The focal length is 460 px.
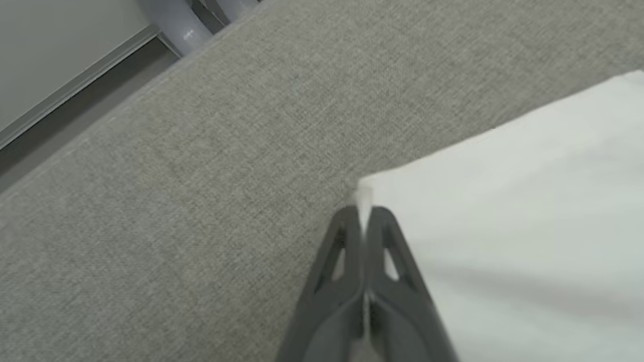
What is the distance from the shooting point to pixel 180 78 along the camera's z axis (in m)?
0.18

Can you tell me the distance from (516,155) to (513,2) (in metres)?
0.07

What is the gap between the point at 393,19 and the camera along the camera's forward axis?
0.18 meters

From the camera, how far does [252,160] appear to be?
0.16 meters

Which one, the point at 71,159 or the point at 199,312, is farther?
the point at 71,159

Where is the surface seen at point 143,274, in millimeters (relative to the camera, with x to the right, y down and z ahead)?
(-56, 30, 150)

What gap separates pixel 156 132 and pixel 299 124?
5.1 centimetres

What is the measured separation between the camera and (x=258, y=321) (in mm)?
141

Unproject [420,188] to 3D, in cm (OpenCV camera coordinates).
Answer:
(3.2, 0.3, 14.7)

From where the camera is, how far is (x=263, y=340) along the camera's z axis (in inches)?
5.46

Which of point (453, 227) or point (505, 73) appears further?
point (505, 73)

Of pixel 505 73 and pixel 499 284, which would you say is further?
pixel 505 73

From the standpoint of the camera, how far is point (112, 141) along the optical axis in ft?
0.56

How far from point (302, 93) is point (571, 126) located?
0.322 feet

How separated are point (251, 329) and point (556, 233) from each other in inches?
3.91

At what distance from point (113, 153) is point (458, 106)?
0.12m

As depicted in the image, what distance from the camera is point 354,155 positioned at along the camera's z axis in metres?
0.16

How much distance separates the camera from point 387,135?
0.16 m

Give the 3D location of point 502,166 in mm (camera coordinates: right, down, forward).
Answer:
(61, -5, 149)

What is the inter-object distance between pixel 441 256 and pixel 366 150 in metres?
0.05

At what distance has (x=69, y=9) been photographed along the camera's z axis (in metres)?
0.45
